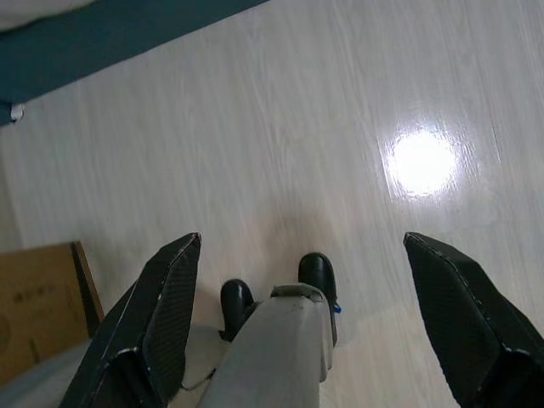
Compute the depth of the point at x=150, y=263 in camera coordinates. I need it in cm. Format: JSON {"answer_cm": 9.0}
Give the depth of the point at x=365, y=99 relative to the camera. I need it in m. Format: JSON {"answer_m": 0.636}
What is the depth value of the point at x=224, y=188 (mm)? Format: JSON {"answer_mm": 700}
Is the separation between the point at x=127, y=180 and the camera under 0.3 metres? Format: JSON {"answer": false}
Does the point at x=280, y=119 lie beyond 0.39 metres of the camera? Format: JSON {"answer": true}
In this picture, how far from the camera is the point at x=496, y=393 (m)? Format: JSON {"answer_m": 0.072}
